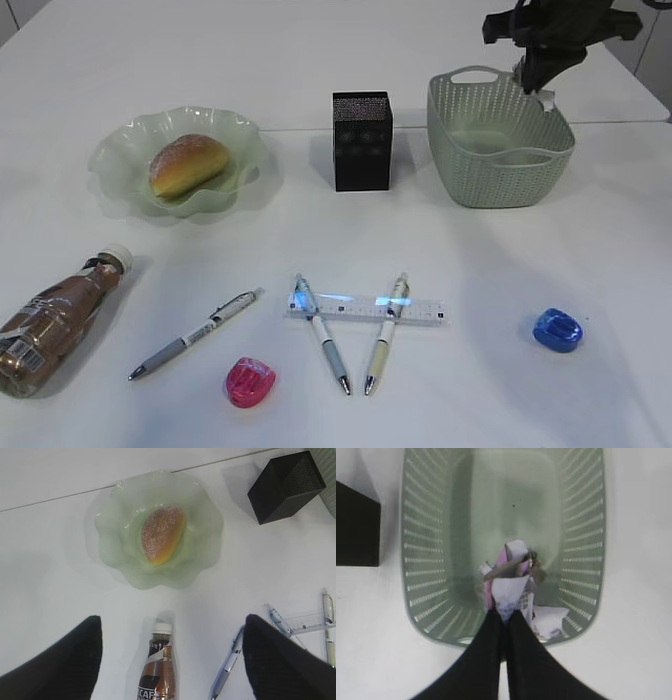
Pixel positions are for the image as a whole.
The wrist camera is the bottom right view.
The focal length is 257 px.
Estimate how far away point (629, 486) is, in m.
0.287
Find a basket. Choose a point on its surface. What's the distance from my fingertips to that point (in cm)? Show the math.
Where the fingertips would meet: at (502, 618), depth ≈ 12.1 cm
Basket: at (419, 574), depth ≈ 22.2 cm
Forward = object depth − fingertip depth = 22.2 − 12.1 = 10.1 cm
Right of the fingertips ≈ -7.2 cm
Down from the fingertips ≈ -1.6 cm
Straight-line distance = √(forward² + right² + down²) = √(10.1² + (-7.2)² + (-1.6)²) = 12.5 cm
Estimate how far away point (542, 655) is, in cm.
8.1
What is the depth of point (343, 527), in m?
0.225
